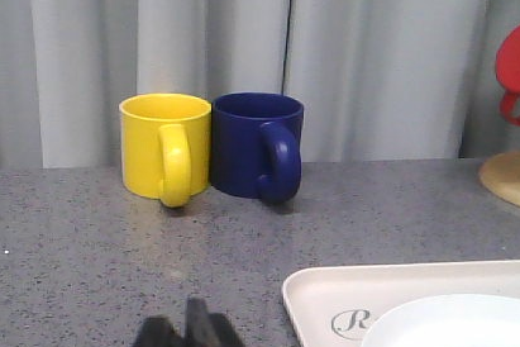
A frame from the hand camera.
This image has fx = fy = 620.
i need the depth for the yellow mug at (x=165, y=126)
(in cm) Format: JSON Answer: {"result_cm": 56.4}
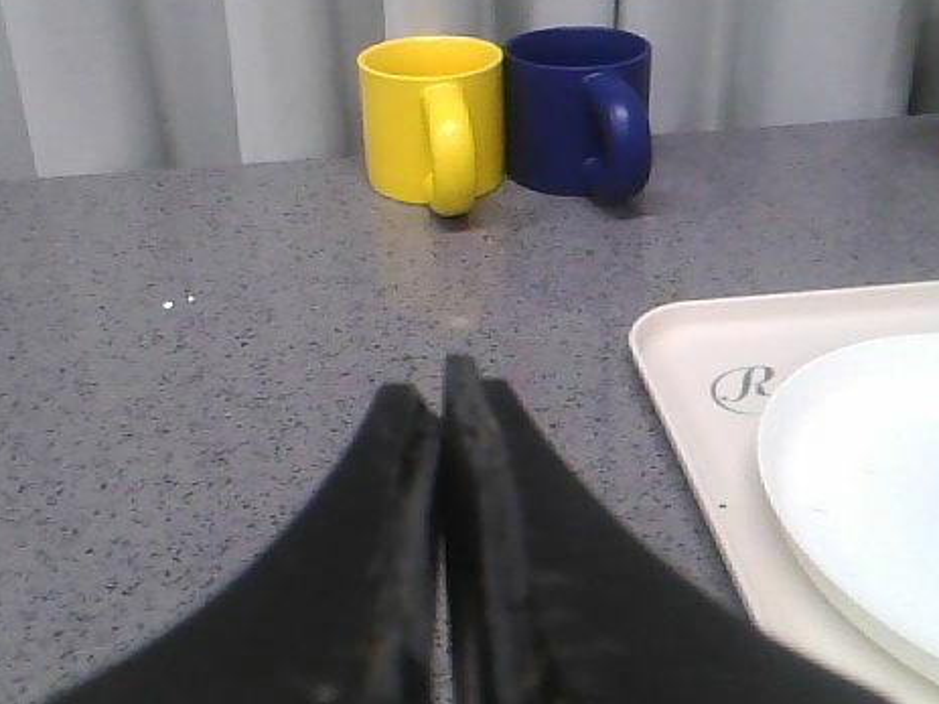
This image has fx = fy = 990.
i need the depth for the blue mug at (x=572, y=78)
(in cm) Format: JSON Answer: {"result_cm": 56.9}
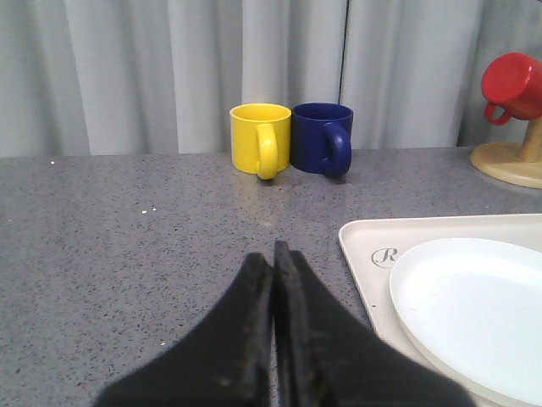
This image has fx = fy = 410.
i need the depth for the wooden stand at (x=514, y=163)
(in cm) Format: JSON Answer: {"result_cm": 61.3}
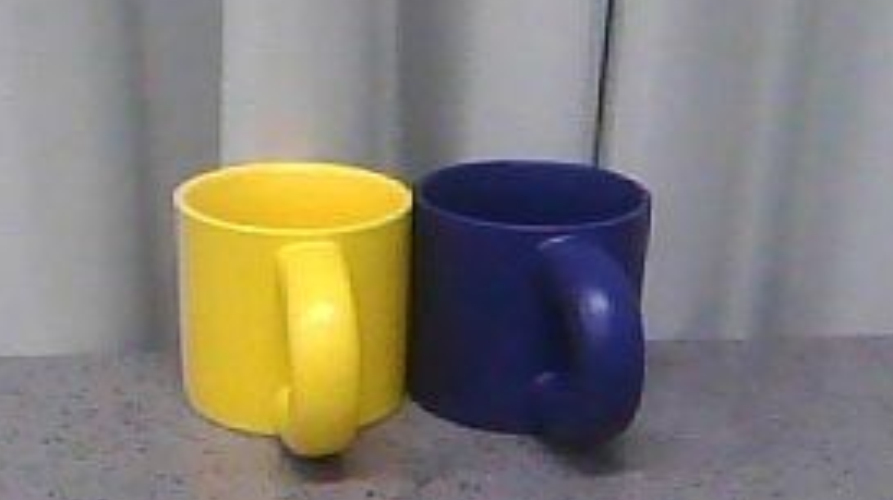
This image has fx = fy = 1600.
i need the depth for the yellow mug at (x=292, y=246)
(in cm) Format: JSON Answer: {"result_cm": 56.4}
